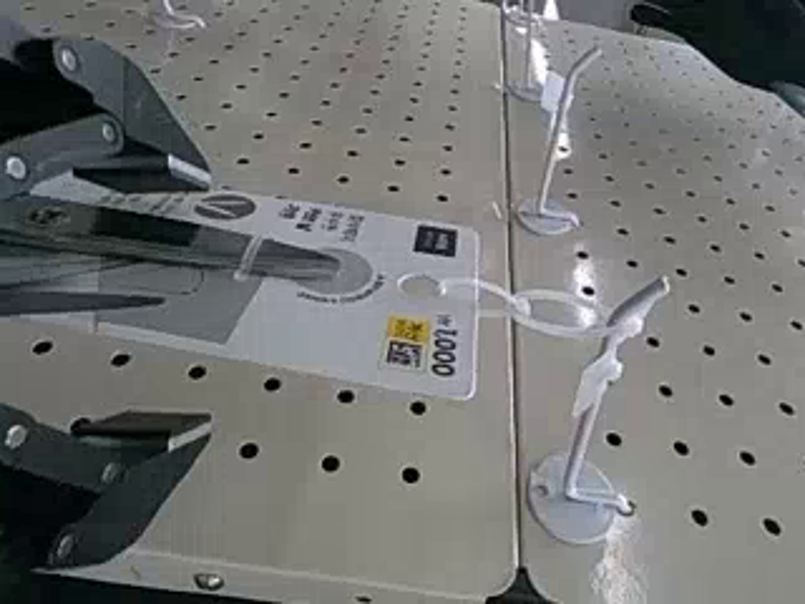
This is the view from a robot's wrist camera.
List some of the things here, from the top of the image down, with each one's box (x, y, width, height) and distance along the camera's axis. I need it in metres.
1. white pegboard hook: [506, 0, 35, 103], 0.445 m
2. white pegboard hook: [518, 45, 83, 189], 0.319 m
3. white pegboard hook: [528, 277, 141, 267], 0.195 m

